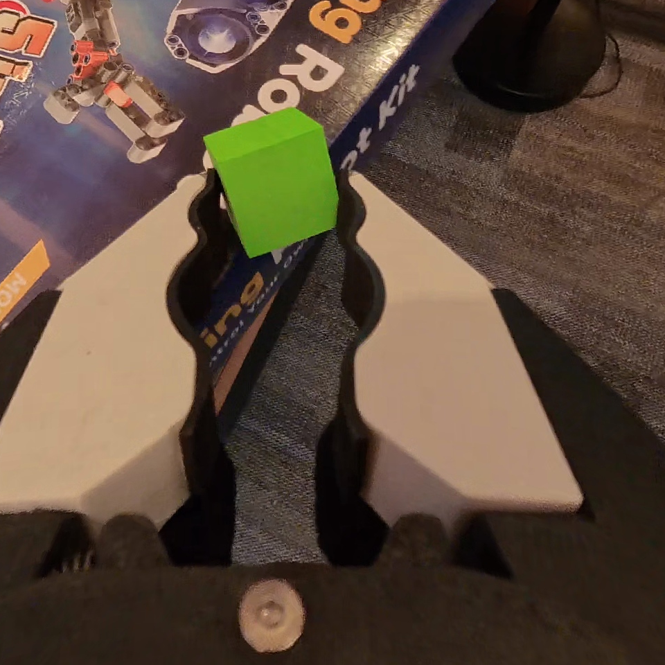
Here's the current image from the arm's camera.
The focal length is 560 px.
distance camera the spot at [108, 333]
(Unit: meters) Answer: 0.082
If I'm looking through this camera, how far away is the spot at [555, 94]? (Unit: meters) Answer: 1.358
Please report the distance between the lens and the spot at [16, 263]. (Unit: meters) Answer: 0.153
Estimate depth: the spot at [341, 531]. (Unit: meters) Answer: 0.231
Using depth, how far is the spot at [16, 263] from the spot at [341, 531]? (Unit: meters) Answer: 0.153
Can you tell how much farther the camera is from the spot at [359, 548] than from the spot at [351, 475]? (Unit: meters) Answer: 0.141
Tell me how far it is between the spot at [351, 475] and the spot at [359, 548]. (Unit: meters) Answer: 0.152
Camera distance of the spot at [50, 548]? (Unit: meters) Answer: 0.061
